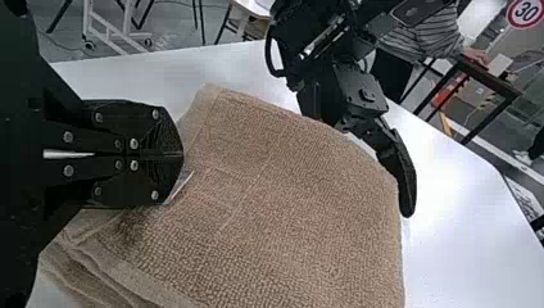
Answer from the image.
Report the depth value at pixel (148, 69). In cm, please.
31.4 cm
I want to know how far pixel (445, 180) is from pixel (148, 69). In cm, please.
46.3 cm
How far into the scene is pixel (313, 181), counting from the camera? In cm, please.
19.2 cm
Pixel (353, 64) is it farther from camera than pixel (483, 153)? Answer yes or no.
No
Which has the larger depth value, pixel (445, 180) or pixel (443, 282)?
Pixel (445, 180)
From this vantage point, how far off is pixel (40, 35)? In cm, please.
162.4 cm
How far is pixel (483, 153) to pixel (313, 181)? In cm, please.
505.7 cm
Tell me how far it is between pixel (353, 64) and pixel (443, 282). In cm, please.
22.5 cm
